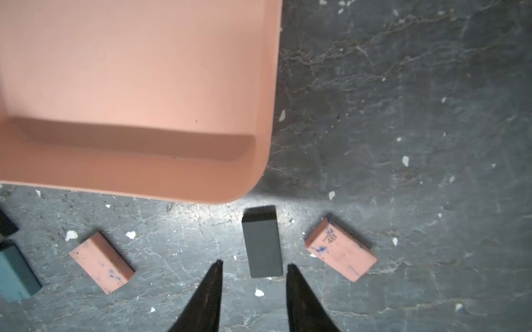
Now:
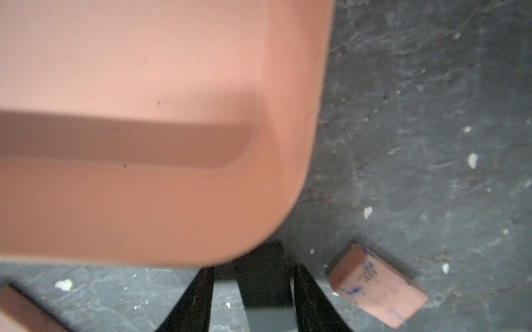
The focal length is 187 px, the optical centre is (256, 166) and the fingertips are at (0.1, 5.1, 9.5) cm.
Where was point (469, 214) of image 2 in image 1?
[408, 200]
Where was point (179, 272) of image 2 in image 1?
[203, 231]
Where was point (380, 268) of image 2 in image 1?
[338, 233]
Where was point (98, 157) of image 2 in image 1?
[158, 152]
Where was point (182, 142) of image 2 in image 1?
[209, 144]
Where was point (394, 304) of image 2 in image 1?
[351, 262]
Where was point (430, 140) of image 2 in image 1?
[372, 146]
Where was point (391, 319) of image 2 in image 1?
[350, 274]
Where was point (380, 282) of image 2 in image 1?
[339, 244]
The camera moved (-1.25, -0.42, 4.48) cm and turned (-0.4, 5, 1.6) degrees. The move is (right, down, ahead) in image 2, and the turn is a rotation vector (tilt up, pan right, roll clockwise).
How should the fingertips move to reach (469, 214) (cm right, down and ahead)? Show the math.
Match in image 1: (408, 200)
Lens distortion: small
With the camera's turn undone = (408, 200) rotated by (0.4, -5, -1.6) degrees = (383, 193)
Disparity in x = 383 − 469 = -86 px
Pixels from centre = 383 − 256 = 127 px
Depth = (focal length × move right − pixels from centre × move ahead) / disparity = (187 × (-1.25) − 127 × 4.48) / (-86) = (-233.75 − 568.96) / (-86) = -802.71 / (-86) = 9.3 cm
Right of the camera ≈ 10.7 cm
Down from the camera ≈ 2.2 cm
From the fingertips = (right, down, depth) − fingertips = (10.7, 2.2, 9.3) − (0.1, 5.1, 9.5) = (10.6, -2.9, -0.2) cm
Between the fingers? no
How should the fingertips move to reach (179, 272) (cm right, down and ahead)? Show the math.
Match in image 1: (203, 231)
Lens distortion: small
With the camera's turn undone = (203, 231) rotated by (0.4, -5, -1.6) degrees = (187, 233)
Disparity in y = 233 − 272 = -39 px
Pixels from centre = 233 − 166 = 67 px
Depth = (focal length × move down − pixels from centre × move ahead) / disparity = (187 × (-0.42) − 67 × 4.48) / (-39) = (-78.54 − 300.16) / (-39) = -378.7 / (-39) = 9.7 cm
Right of the camera ≈ -4.0 cm
Down from the camera ≈ 5.2 cm
From the fingertips = (right, down, depth) − fingertips = (-4.0, 5.2, 9.7) − (0.1, 5.1, 9.5) = (-4.1, 0.1, 0.2) cm
Between the fingers? maybe
